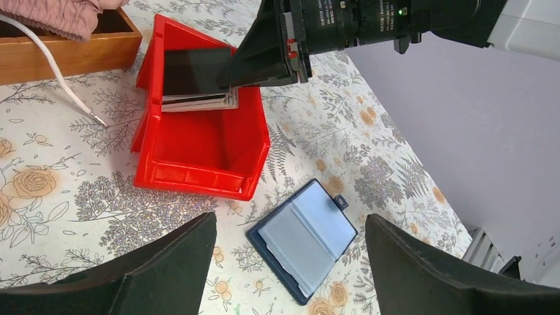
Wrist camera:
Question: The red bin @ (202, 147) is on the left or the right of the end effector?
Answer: left

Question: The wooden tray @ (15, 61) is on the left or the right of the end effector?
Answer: left

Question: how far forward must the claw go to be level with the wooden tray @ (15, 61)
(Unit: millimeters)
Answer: 165mm

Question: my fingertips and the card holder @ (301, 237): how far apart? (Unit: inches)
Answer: 9.4in

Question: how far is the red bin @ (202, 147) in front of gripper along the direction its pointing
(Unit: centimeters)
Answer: 18.5cm

